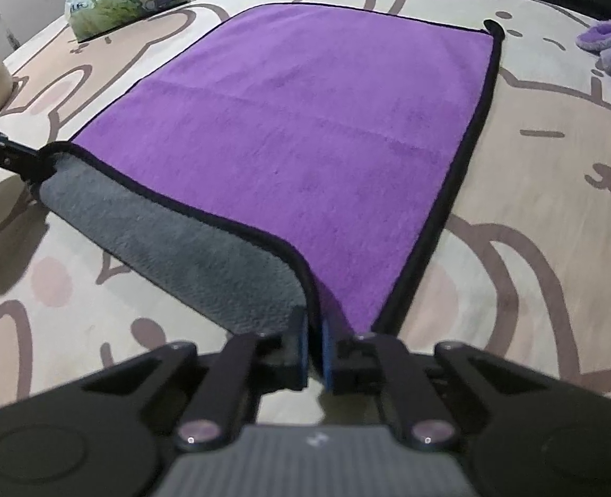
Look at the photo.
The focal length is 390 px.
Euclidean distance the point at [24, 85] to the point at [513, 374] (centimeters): 62
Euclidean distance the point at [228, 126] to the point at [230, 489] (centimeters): 26
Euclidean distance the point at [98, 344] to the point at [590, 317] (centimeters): 26
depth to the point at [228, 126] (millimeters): 268
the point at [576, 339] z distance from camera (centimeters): 16
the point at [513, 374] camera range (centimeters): 7
